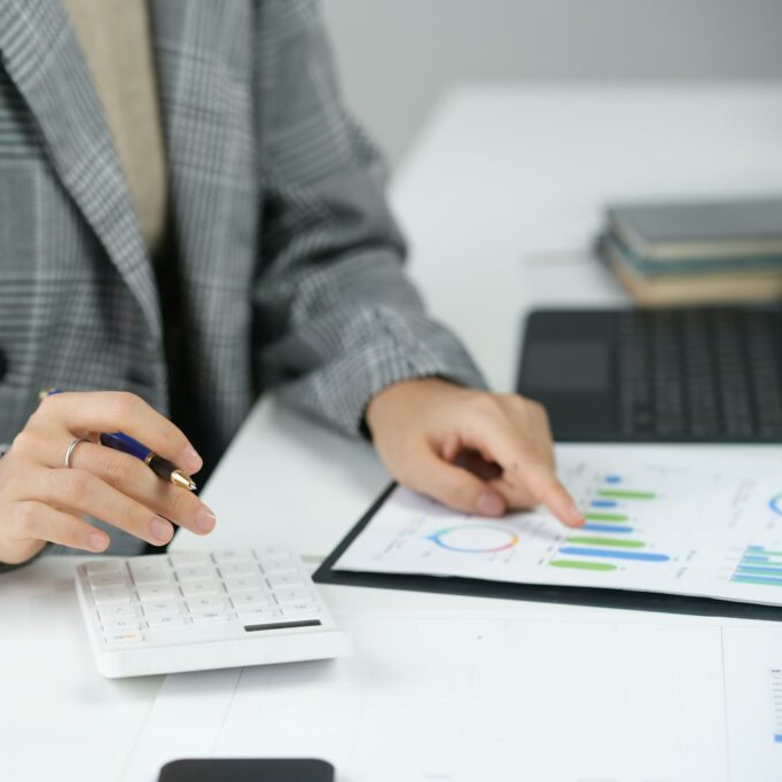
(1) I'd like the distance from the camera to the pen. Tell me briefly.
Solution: Around 1.12 meters.
